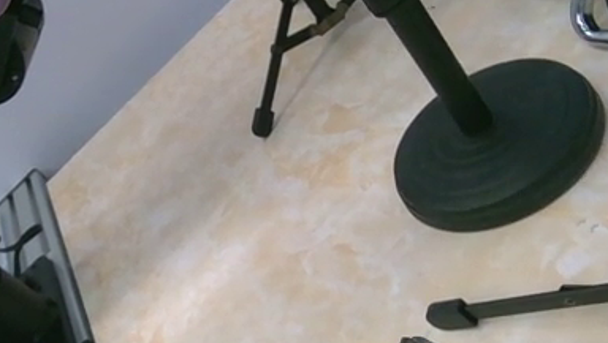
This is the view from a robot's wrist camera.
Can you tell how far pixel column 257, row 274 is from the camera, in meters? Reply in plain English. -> The distance between the lens and pixel column 257, row 274 is 0.437 m.
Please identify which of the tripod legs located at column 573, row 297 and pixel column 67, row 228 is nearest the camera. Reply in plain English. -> Measured from the camera, the closer of the tripod legs located at column 573, row 297 and pixel column 67, row 228 is the tripod legs located at column 573, row 297.
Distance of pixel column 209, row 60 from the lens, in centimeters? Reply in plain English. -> Measured from the camera, pixel column 209, row 60 is 69.6 cm away.
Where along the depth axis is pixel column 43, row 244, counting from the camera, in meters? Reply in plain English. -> Along the camera's viewing axis, pixel column 43, row 244 is 0.641 m out.
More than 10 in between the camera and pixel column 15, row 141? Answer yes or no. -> Yes.
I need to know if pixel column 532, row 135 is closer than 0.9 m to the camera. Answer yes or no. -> Yes.
